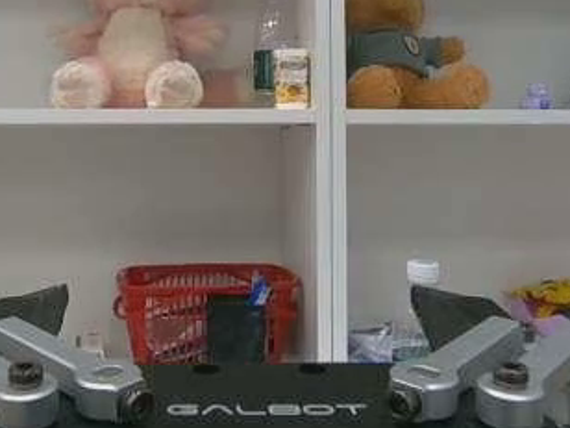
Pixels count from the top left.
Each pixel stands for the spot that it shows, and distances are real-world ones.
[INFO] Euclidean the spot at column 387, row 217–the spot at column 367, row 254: 68 millimeters
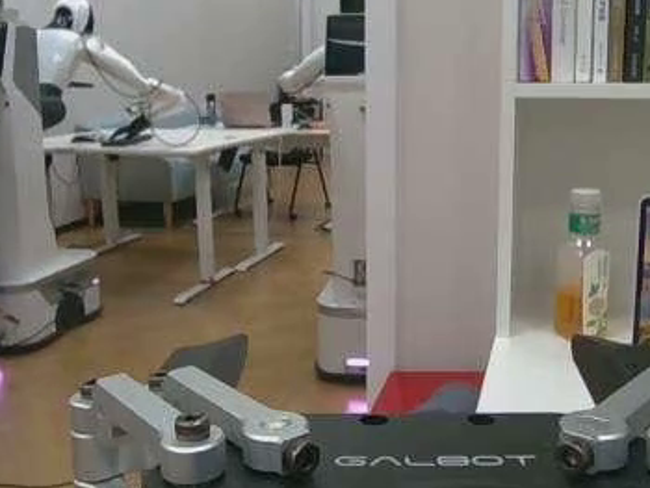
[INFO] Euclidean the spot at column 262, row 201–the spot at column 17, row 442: 1997 millimeters
